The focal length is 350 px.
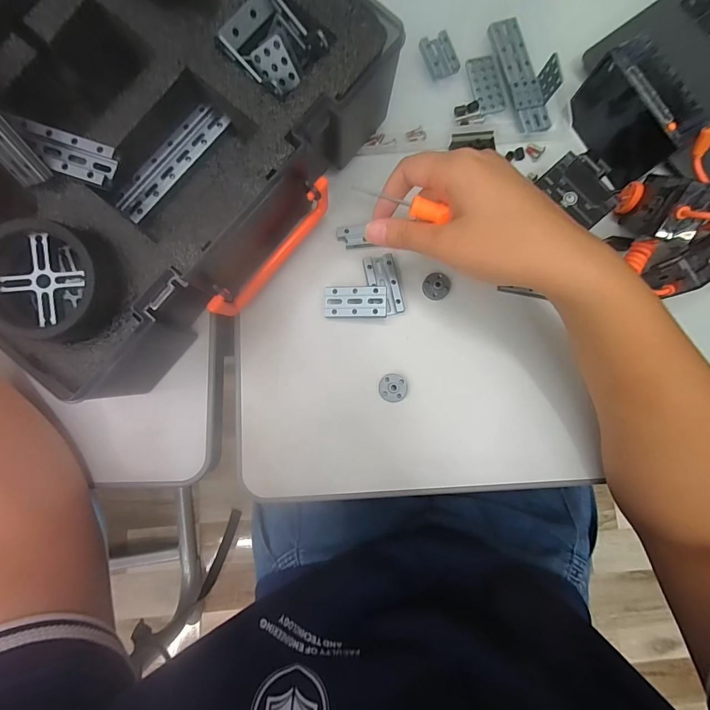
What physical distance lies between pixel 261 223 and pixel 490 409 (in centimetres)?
22.2

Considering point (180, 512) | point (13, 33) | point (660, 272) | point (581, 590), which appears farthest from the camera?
point (180, 512)

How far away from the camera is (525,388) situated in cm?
28.0

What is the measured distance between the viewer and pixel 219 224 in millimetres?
212

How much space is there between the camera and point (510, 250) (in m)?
0.190

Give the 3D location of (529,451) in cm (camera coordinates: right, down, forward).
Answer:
(13.6, 7.6, 27.3)

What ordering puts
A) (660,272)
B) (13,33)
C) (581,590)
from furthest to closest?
(581,590) → (660,272) → (13,33)

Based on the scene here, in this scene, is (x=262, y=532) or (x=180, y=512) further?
(x=180, y=512)

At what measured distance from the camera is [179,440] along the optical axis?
271mm

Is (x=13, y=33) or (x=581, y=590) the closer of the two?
(x=13, y=33)

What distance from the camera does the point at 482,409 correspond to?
277 millimetres

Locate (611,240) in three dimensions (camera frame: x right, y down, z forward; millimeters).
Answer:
(208, -93, 284)

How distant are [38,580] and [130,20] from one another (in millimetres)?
345

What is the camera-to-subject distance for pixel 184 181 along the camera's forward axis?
0.795 feet

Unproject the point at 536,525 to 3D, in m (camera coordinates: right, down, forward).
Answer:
(0.213, 0.200, 0.410)

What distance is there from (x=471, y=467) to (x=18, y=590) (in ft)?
0.976

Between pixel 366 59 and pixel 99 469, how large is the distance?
13.31 inches

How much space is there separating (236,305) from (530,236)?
0.649ft

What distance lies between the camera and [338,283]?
0.283m

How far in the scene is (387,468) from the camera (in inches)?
10.86

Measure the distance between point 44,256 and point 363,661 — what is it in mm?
309

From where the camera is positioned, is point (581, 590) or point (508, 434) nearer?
point (508, 434)

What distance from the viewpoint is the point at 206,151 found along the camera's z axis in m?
0.241
